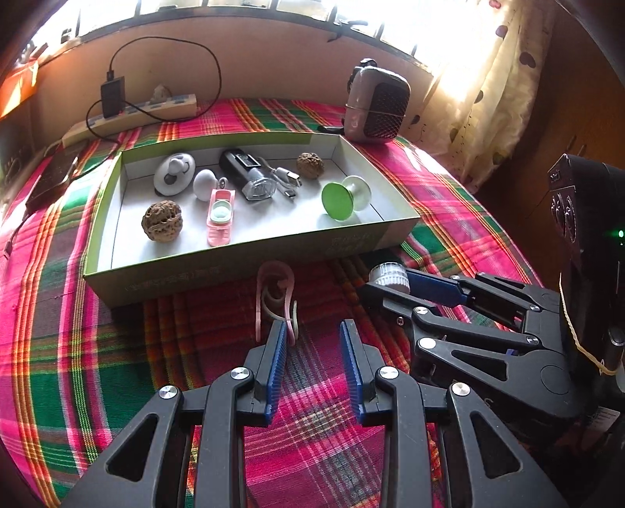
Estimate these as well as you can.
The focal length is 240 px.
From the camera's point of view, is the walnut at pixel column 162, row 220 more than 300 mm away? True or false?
False
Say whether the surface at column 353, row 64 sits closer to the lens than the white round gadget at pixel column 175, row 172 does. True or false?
False
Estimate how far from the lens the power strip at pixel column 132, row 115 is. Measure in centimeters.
Roughly 24.3 cm
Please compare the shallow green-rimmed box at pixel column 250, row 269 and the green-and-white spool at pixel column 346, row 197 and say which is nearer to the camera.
The shallow green-rimmed box
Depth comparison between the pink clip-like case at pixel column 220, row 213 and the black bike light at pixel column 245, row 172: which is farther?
The black bike light
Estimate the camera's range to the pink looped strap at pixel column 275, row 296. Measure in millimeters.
Roughly 139 mm
